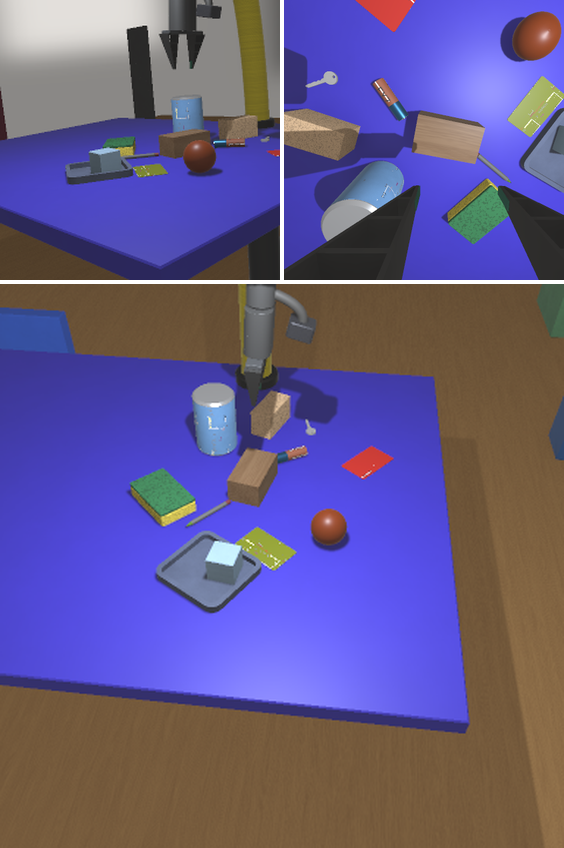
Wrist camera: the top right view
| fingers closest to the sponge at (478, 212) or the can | can |
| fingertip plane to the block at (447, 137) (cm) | 13.4 |
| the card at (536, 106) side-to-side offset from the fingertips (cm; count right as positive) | 14.2 |
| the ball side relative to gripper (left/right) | right |
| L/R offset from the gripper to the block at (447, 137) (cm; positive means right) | -0.4 |
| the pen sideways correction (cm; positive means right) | 7.6 |
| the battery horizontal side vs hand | left |
